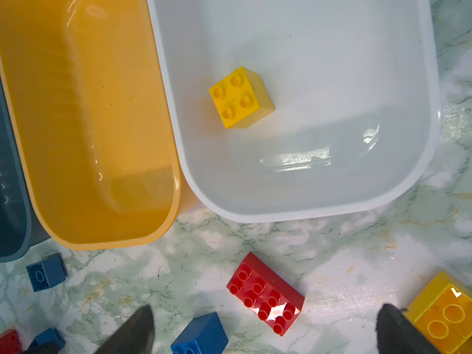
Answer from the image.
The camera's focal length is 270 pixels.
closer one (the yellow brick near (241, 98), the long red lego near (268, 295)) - the yellow brick
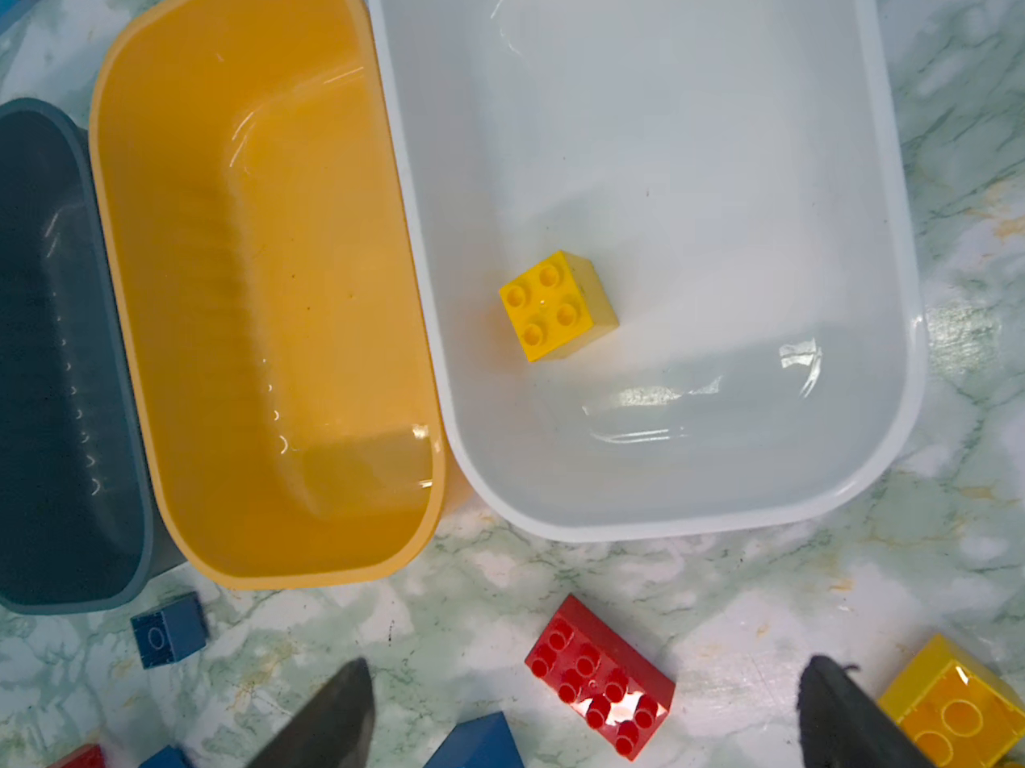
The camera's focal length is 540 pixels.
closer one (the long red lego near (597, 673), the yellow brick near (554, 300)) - the yellow brick
